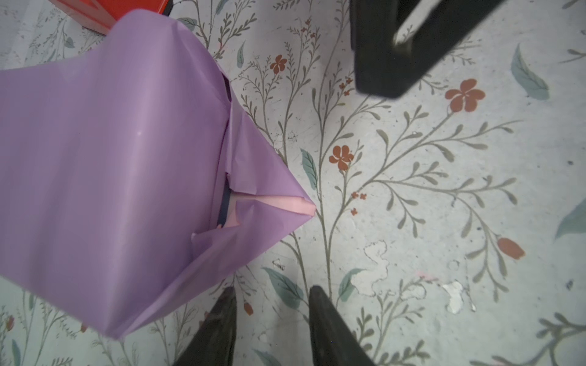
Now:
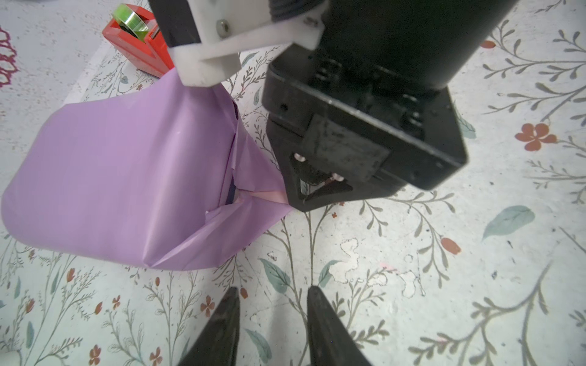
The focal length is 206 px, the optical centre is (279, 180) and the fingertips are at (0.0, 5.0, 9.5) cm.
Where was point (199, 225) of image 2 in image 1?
[183, 260]
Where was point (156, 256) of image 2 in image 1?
[126, 319]
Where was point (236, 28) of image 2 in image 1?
out of view
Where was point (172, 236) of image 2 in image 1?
[146, 283]
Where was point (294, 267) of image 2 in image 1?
[306, 277]
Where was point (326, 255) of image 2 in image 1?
[346, 262]
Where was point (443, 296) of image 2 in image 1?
[499, 311]
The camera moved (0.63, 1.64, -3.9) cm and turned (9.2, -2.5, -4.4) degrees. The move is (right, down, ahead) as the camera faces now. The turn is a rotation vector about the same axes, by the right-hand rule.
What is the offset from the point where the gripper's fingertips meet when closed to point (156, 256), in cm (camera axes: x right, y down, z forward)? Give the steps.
Same point in image 1: (126, 319)
Lens distortion: small
With the camera's turn undone = (126, 319) rotated by (-9.2, 2.5, 4.4) degrees = (109, 353)
Disparity in y = 353 − 256 = 97 px
Pixels from centre = 353 − 180 = 173 px
Depth = (focal length × move down − pixels from centre × move ahead) / disparity = (206 × 1.64 − 173 × (-3.9)) / 97 = (337.84 − (-674.7)) / 97 = 1012.54 / 97 = 10.4 cm
Right of the camera ≈ -6.2 cm
Down from the camera ≈ 3.6 cm
Offset = (right, down, depth) − fingertips = (-6.2, 3.6, 10.4) − (0.0, 5.0, 9.5) = (-6.2, -1.4, 0.9) cm
Would closing now pinch that exact spot? no
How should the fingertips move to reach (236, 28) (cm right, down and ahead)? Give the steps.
Same point in image 1: out of view, so can't triangulate
Estimated depth ≈ 7.8 cm
Right of the camera ≈ -1.6 cm
Down from the camera ≈ -5.4 cm
Offset = (right, down, depth) − fingertips = (-1.6, -5.4, 7.8) − (0.0, 5.0, 9.5) = (-1.6, -10.4, -1.7) cm
Would closing now pinch that exact spot? no
